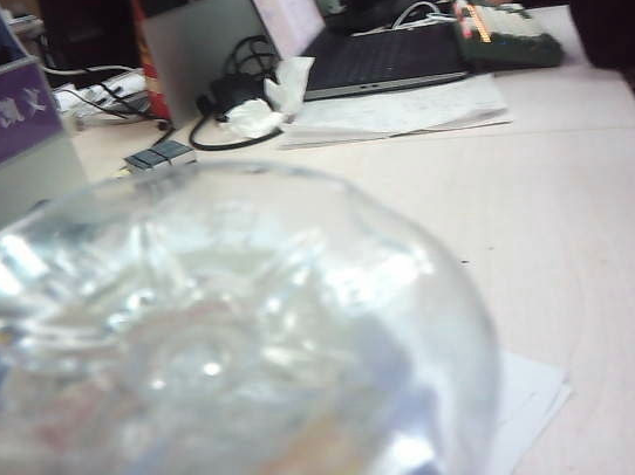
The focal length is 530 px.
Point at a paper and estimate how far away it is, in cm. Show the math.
Pixel: (469, 103)
Opposite edges: (282, 128), (503, 97)
Size in pixels = √((503 - 282)² + (128 - 97)²) = 223 px
Actual size ≈ 27.0 cm
Depth = focal length × actual size / size in pixels = 530 × 27.0 / 223 = 64.2 cm
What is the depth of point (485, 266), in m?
0.364
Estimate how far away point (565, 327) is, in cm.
30.1
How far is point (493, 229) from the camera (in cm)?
39.9
